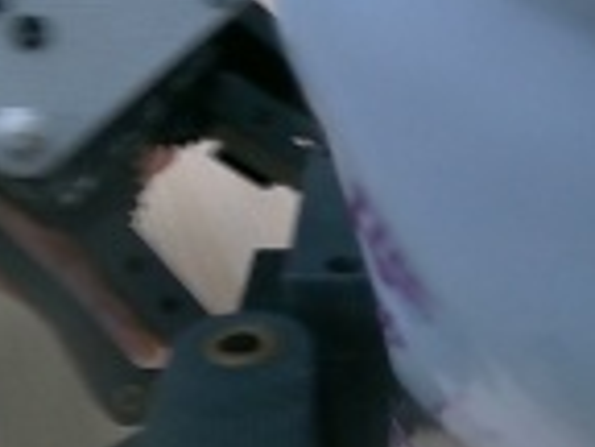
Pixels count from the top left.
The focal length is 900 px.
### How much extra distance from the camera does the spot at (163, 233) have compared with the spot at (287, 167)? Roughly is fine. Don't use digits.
One hundred eighty millimetres

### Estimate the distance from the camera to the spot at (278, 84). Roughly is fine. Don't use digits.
One hundred ninety-eight millimetres

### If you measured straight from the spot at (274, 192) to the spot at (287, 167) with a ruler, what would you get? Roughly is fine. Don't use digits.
One hundred sixty-one millimetres

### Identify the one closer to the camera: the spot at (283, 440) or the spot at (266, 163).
The spot at (283, 440)

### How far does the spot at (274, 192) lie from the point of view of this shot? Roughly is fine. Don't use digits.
Three hundred fifty-four millimetres

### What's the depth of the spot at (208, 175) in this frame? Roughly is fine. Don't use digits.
Three hundred eighty-one millimetres

